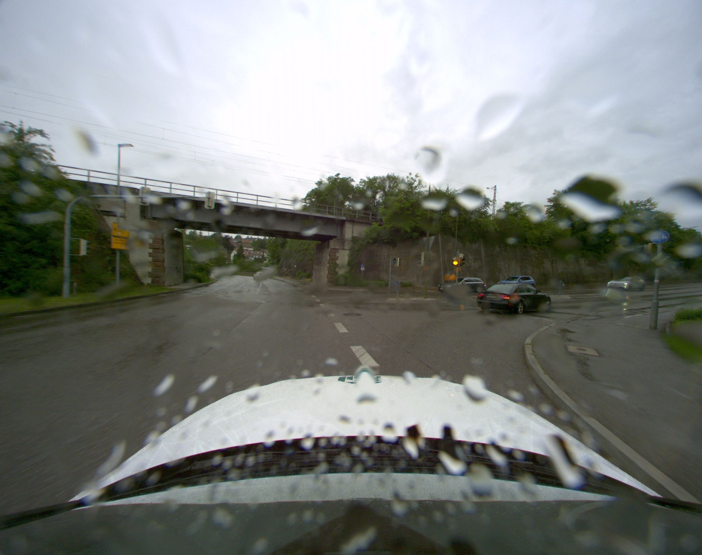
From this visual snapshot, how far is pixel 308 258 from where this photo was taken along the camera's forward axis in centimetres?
4756

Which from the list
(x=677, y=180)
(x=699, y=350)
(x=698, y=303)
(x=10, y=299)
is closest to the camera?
(x=699, y=350)

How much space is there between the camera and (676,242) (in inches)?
1759

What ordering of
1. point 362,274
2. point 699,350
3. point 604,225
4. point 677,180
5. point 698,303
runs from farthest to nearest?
point 604,225
point 362,274
point 698,303
point 677,180
point 699,350

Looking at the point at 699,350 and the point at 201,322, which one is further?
the point at 201,322

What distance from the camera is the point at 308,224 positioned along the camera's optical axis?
31.1 meters

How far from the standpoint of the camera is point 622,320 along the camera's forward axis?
34.5 feet

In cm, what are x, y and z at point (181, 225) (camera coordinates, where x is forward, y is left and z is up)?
(2990, 1983, 567)

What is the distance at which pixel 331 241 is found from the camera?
31.8m

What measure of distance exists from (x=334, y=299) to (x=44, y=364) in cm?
1364

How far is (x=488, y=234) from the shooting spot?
3070cm

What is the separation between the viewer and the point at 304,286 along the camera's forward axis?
30.9 meters

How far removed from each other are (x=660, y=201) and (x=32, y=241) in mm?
76356

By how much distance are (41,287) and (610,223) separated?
64.4 meters

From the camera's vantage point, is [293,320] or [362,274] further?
[362,274]

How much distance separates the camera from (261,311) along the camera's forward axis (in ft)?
38.3

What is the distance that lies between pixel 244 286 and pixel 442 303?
2626 centimetres

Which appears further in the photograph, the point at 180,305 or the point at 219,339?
the point at 180,305

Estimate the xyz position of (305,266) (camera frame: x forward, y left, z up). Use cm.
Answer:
(4833, 930, 166)

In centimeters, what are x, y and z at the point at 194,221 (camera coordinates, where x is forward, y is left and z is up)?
(2666, 1644, 547)

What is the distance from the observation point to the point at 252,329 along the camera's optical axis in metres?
7.73

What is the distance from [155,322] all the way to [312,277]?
3003 centimetres

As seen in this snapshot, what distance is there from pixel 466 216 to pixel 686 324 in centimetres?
2397
